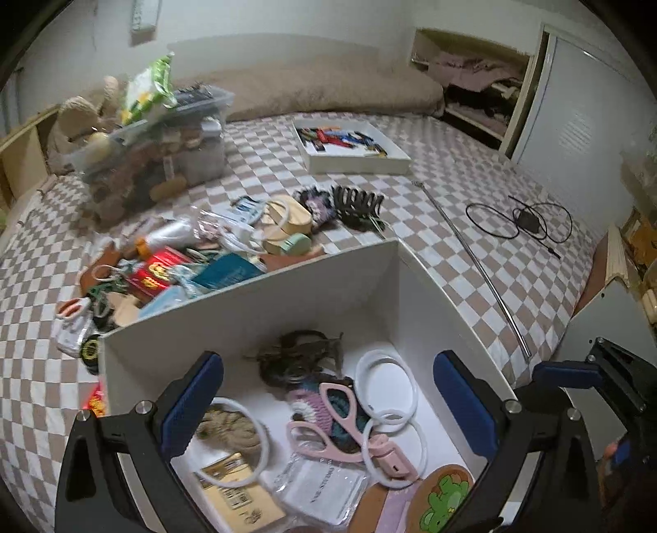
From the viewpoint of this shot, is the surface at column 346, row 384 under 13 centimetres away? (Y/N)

N

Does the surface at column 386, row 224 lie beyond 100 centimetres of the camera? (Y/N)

N

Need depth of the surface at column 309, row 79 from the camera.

Approximately 79.6 centimetres

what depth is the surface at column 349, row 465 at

Approximately 18.8 centimetres

